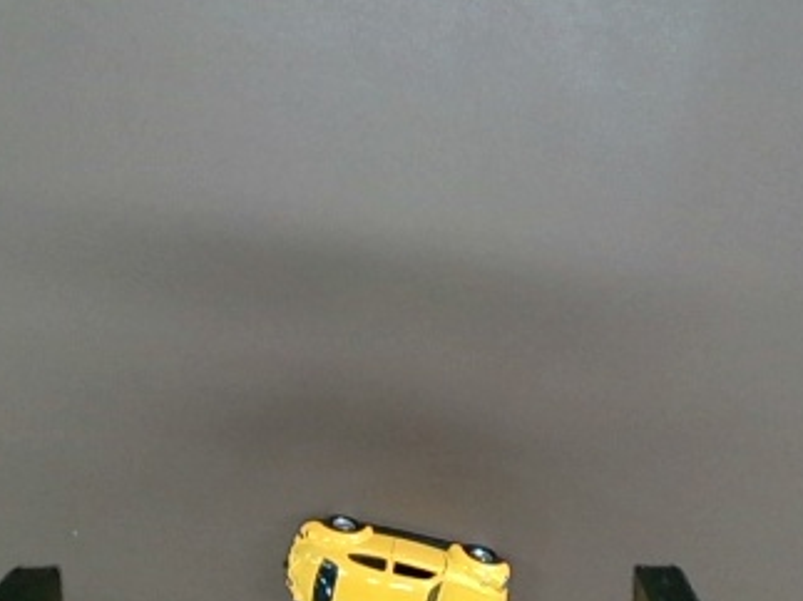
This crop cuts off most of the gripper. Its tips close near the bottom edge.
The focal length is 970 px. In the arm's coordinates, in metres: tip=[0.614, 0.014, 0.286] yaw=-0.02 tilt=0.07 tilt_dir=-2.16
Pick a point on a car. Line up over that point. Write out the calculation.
Car: pixel (399, 584)
Where the gripper would land: (411, 265)
Gap right in the picture ≈ -0.006 m
Gap up in the picture ≈ -0.141 m
Picture right, in the arm's axes = (cos(yaw), sin(yaw)) = (cos(-0.02), sin(-0.02)) = (1.000, -0.020)
Picture up, in the arm's axes = (-sin(yaw), cos(yaw)) = (0.020, 1.000)
Move = gap right · picture right + gap up · picture up = -0.006 · (1.000, -0.020) + (-0.141) · (0.020, 1.000) = (-0.009, -0.141) m
Goal = tip + move = (0.614, 0.014) + (-0.009, -0.141) = (0.605, -0.127) m
Distance to move = √((-0.009)² + (-0.141)²) = 0.141 m
Lined up before the move (within 0.02 m)? 0.141 ≥ 0.02, so no
